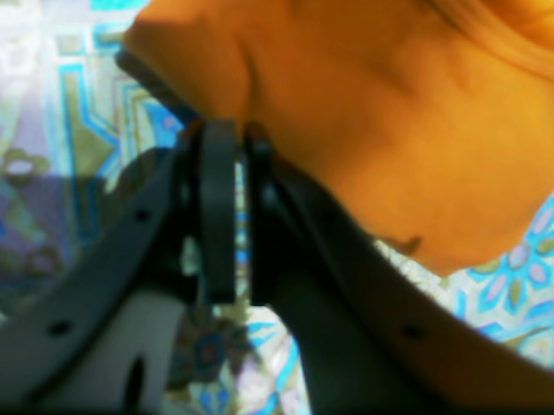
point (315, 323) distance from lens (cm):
8
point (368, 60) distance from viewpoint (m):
0.15
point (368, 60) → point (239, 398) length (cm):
15
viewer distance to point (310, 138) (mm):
151
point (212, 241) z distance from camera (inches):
4
